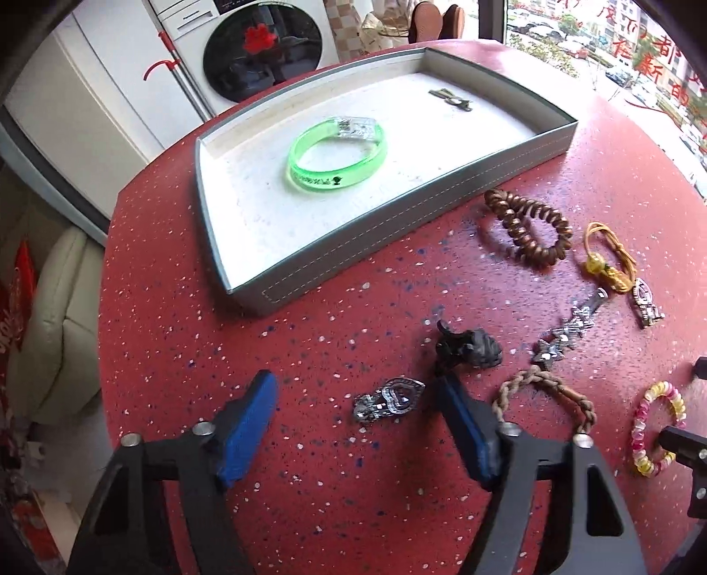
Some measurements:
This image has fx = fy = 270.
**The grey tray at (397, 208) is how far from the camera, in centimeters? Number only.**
12.6

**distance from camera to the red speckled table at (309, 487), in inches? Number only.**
4.4

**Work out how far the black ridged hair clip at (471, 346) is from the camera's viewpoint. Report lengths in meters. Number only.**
0.098

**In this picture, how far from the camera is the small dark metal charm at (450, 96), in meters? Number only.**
0.201

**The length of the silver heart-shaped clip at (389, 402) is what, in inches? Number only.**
1.4

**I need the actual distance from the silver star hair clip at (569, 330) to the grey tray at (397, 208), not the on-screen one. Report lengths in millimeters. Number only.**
110

